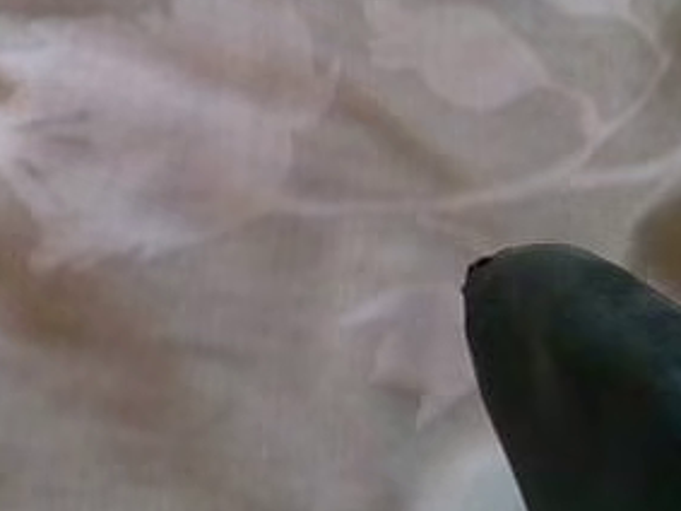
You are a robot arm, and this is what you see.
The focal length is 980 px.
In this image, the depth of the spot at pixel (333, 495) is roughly 6 inches.
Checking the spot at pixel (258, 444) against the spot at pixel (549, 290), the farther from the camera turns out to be the spot at pixel (258, 444).
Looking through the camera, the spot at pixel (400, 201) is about 7 inches away.
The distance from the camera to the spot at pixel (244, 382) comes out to 6 inches.
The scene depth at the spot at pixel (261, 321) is 6 inches.
